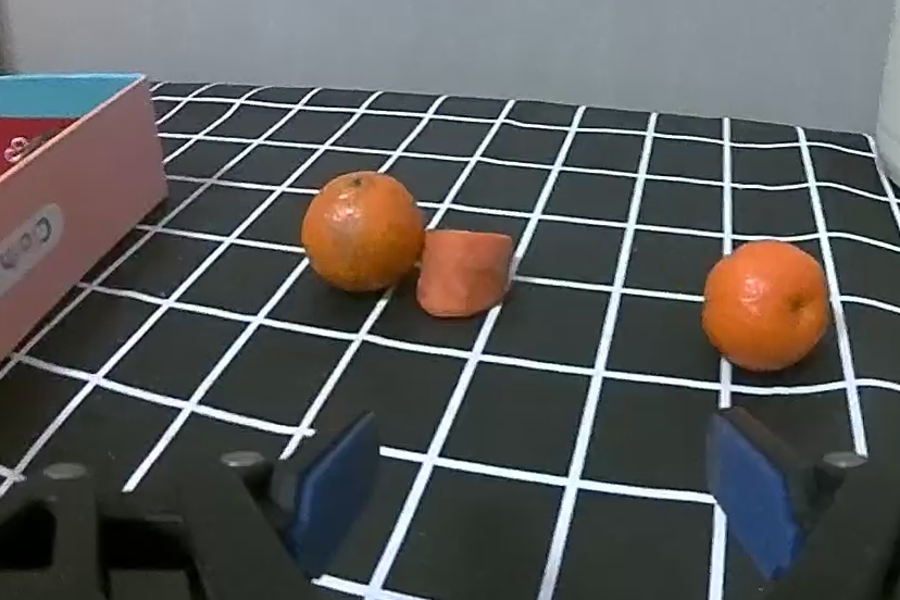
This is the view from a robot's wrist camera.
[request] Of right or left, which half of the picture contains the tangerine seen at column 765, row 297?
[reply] right
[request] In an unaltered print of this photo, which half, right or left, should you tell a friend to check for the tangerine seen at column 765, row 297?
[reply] right
